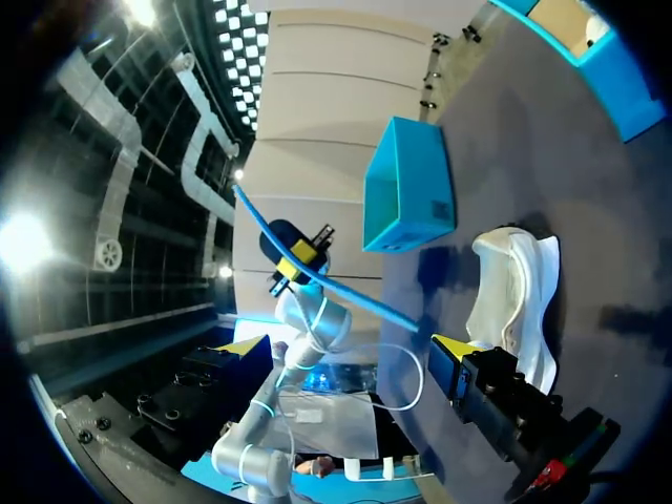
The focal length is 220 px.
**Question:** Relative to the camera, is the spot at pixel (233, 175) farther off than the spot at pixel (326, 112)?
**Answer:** yes

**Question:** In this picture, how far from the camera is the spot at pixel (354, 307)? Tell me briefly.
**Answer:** Maybe 6.8 ft.

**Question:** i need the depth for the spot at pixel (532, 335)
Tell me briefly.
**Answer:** Close to 0.6 ft.

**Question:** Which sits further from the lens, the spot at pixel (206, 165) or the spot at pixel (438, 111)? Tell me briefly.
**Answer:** The spot at pixel (206, 165).

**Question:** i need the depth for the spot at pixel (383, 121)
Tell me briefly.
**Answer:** Roughly 6.8 ft.

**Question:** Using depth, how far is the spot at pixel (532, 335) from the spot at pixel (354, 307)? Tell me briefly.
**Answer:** ~6.4 ft

